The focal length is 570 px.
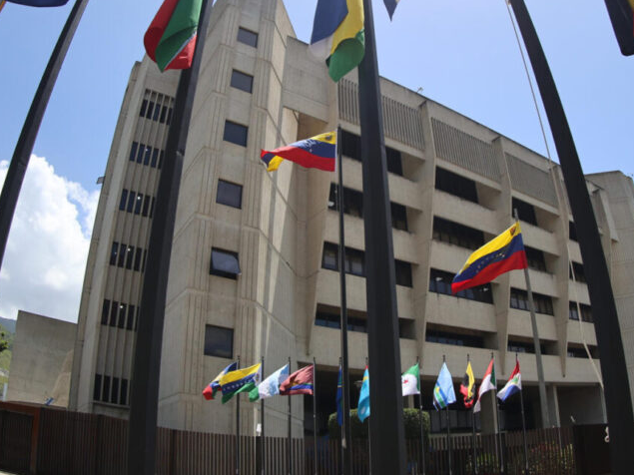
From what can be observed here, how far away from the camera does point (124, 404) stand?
28710 mm

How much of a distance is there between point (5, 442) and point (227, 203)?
12936mm

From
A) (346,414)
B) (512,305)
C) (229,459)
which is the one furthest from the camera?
(512,305)

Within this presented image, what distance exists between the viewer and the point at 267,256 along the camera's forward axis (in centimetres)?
2699

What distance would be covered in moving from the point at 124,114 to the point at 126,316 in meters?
14.7

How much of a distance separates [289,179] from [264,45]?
23.8 feet

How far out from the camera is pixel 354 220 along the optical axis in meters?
32.1

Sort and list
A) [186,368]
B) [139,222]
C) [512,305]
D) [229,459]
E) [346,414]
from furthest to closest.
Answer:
1. [512,305]
2. [139,222]
3. [186,368]
4. [229,459]
5. [346,414]

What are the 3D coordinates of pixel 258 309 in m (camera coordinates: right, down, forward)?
(-2.61, 3.22, 25.47)

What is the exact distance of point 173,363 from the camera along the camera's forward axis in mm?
24182

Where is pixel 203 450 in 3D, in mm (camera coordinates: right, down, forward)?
(-3506, 6581, 17738)

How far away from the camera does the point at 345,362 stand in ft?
37.8

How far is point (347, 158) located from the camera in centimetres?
3326

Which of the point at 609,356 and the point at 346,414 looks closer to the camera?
the point at 609,356

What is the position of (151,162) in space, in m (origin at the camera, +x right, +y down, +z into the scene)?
(-9.59, -4.39, 33.03)

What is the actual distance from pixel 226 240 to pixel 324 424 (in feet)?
48.6

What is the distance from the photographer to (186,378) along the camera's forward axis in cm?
2319

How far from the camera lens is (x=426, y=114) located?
36519 millimetres

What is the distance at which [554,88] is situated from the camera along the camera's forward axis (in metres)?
4.40

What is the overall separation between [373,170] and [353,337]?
2751cm

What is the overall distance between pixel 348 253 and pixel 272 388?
50.8ft

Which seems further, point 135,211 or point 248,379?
point 135,211

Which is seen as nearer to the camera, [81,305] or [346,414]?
[346,414]
